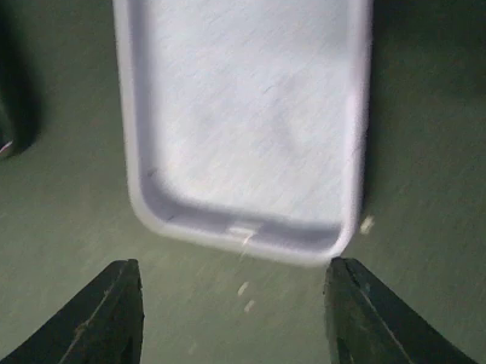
Q: After a 0.1 meters push forward along its pointing axis, is the end effector still shy of the phone case @ (243, 32)? (yes/no)
A: no
Q: In the wrist-mounted camera's frame, is an up or a down shift needed to point at the phone case @ (243, 32)?
A: up
Q: How far is the phone case @ (243, 32) laterally from where the fingertips are? Give it in m.
A: 0.003 meters to the right
